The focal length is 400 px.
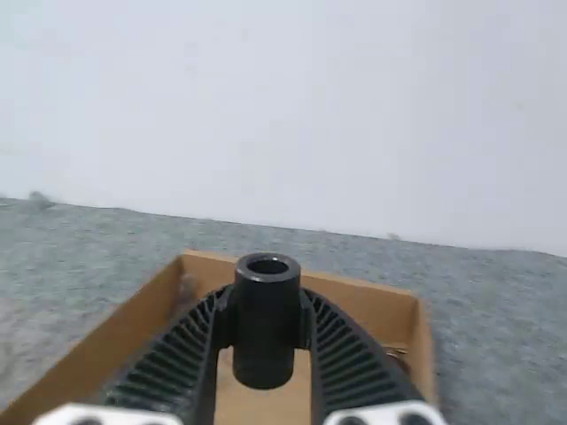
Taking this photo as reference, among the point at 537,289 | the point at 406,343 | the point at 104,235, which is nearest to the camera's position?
the point at 406,343

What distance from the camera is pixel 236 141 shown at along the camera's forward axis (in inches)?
14.97

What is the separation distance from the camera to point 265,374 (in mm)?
120

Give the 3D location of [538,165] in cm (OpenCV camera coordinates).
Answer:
(20.4, -4.0, 33.3)

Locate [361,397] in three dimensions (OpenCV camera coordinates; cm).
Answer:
(1.4, 3.8, 8.2)

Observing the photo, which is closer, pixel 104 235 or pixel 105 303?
pixel 105 303

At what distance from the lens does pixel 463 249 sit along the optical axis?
1.197 ft

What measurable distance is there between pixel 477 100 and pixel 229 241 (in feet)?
0.804

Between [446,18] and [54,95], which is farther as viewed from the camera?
[54,95]

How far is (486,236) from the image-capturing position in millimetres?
365

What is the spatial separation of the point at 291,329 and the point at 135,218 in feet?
1.140

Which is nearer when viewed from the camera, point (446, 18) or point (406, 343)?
point (406, 343)

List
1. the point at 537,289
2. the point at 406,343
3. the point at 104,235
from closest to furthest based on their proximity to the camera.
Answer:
the point at 406,343, the point at 537,289, the point at 104,235

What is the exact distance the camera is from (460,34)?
1.014 ft

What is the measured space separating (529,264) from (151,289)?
30.2cm

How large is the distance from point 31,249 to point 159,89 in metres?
0.184

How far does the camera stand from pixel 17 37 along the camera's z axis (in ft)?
1.264

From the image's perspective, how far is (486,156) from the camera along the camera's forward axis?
33.9 centimetres

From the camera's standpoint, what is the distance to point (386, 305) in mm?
235

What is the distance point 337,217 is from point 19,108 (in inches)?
13.74

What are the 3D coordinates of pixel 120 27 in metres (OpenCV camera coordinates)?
(-0.155, -0.167, 0.361)

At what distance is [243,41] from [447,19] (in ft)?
0.541

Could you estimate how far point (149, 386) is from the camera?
0.272 feet
